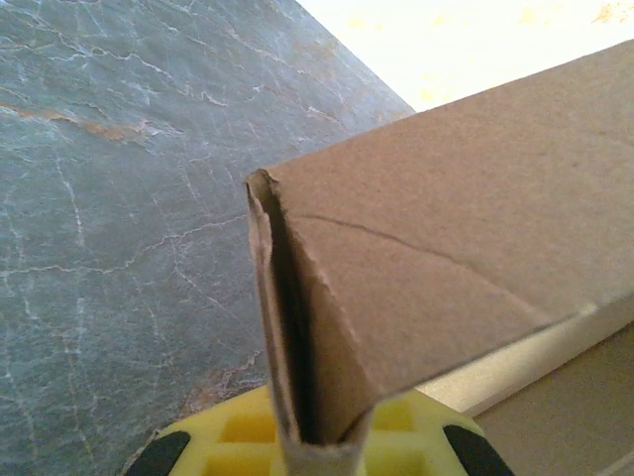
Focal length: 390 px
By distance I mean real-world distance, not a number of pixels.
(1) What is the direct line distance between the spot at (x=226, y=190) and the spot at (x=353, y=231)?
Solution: 11.6 cm.
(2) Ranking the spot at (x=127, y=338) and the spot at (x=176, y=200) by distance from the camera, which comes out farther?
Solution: The spot at (x=176, y=200).
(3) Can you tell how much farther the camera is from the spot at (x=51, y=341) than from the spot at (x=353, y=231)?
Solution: 3.3 cm.
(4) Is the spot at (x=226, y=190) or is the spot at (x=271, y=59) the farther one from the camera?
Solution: The spot at (x=271, y=59).
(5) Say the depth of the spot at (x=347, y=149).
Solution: 7.7 cm.
